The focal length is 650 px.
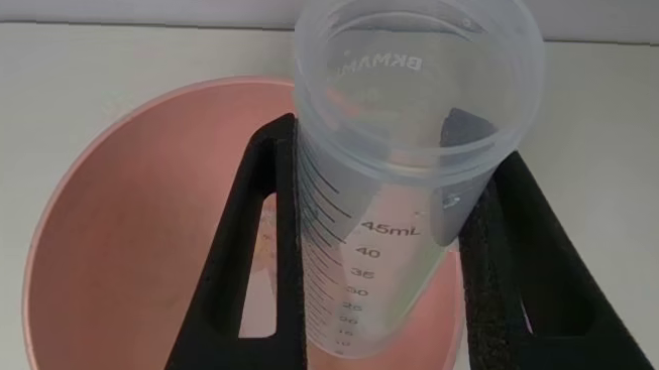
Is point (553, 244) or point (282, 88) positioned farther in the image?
point (282, 88)

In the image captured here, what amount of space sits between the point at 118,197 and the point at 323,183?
0.172 m

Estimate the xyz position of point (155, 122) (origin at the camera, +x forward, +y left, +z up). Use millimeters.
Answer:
(246, 66, 24)

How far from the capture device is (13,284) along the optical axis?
307 millimetres

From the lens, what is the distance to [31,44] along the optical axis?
335 millimetres

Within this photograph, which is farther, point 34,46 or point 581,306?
point 34,46

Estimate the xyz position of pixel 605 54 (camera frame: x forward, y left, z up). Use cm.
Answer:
(33.7, -14.3, 6.8)

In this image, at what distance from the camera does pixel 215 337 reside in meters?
0.080

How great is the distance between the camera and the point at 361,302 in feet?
0.425

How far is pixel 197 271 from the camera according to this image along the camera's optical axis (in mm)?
291

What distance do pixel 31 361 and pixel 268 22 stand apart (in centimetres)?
19.7

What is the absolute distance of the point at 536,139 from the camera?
12.76 inches

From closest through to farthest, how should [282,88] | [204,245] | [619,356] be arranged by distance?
[619,356] → [282,88] → [204,245]

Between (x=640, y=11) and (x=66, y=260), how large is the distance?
0.920ft

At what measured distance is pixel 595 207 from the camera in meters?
0.314

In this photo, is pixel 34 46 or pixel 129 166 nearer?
pixel 129 166

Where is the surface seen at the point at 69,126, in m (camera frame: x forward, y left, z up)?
(0.326, 0.132, 0.030)

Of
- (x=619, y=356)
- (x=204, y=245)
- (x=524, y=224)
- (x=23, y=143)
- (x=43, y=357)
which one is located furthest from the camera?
(x=23, y=143)

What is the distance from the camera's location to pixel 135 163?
0.835ft

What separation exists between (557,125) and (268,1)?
0.156 meters

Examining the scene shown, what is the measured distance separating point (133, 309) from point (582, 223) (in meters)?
0.209

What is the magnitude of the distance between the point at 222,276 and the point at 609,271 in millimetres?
261

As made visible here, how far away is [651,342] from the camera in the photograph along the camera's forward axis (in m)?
0.297
